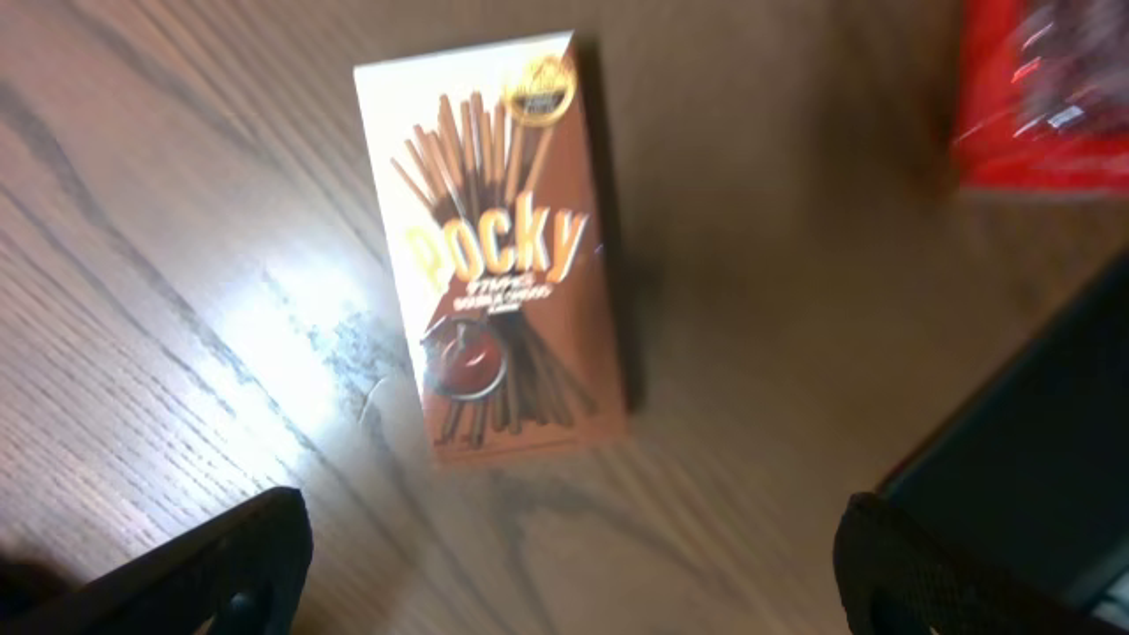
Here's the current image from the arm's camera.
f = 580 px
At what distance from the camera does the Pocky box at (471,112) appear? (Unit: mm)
About 196mm
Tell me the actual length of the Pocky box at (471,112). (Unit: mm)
About 146mm
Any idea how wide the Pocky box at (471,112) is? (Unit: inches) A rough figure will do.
About 3in
